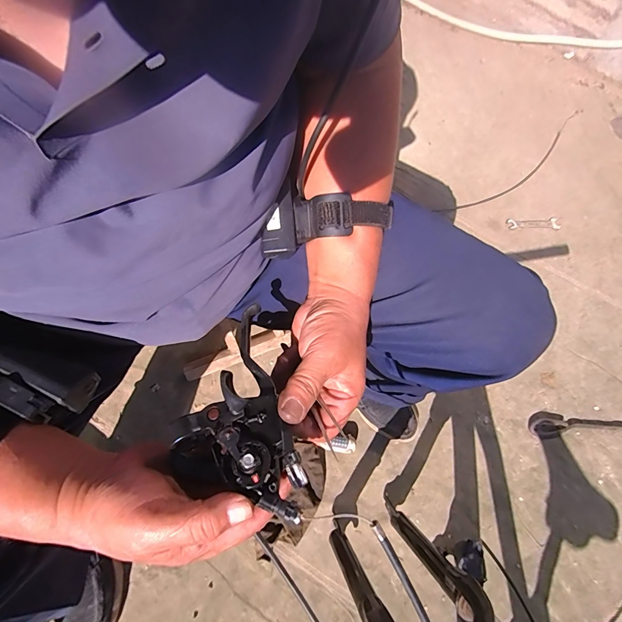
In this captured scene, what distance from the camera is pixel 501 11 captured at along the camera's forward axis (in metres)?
1.256

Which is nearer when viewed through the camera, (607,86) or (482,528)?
(482,528)

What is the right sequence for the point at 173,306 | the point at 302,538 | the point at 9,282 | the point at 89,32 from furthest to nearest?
the point at 302,538
the point at 173,306
the point at 9,282
the point at 89,32

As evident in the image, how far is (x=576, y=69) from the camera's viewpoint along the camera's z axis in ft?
3.986

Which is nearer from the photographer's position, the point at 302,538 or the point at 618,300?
the point at 302,538

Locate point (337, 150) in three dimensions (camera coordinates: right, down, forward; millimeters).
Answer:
(22, -135, 295)

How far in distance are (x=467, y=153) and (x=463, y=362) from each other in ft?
3.074

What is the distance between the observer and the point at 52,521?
0.214m

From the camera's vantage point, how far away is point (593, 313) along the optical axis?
2.813 feet

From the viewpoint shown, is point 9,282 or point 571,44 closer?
point 9,282

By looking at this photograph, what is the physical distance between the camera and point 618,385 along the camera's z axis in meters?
0.789

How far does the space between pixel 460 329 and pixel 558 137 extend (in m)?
1.157

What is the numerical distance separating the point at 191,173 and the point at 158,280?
9.1 centimetres

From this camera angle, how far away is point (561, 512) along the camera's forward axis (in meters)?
0.691

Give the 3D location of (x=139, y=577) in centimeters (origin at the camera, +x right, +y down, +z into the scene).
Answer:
(-29.9, 46.5, 60.9)

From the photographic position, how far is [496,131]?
1.110 meters

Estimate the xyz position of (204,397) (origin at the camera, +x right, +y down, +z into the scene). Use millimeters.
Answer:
(-222, 181, 728)

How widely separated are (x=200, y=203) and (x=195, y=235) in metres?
0.024

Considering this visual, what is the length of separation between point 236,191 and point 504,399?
768mm

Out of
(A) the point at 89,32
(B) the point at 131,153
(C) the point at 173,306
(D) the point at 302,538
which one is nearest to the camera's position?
(A) the point at 89,32

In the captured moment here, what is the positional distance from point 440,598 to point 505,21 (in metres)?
1.730

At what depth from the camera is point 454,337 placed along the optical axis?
31.8 centimetres

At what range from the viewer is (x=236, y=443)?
0.234 m
